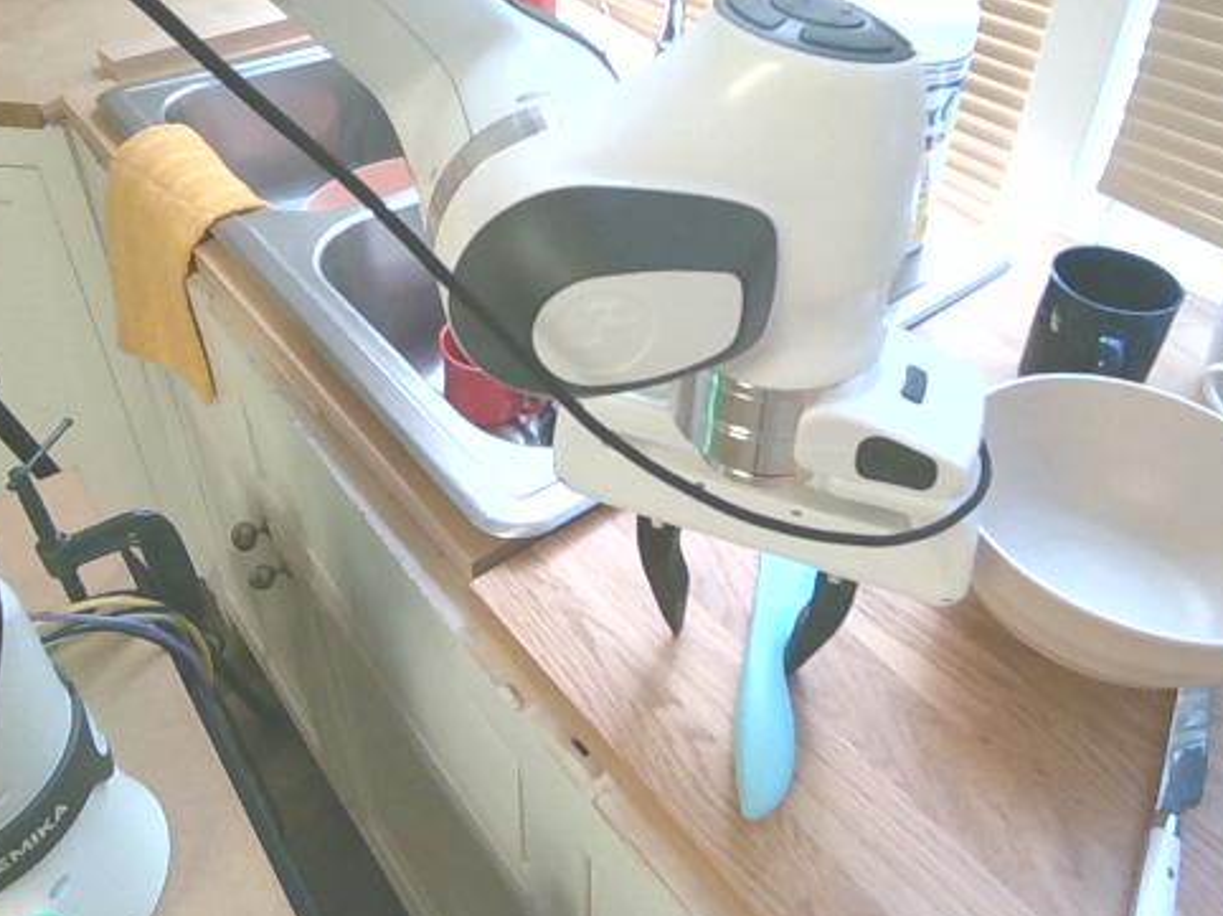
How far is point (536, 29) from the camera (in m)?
0.396
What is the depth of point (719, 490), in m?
0.456
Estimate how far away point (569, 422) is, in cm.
47.1
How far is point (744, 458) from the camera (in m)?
0.402
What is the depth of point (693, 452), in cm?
45.2
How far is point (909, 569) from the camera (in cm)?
43.4
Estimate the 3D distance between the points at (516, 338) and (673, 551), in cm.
22.5
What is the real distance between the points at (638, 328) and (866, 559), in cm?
19.0
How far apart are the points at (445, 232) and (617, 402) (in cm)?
14.7
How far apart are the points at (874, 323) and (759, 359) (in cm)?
4.6
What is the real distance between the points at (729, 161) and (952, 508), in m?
0.179
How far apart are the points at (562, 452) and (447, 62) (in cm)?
19.5
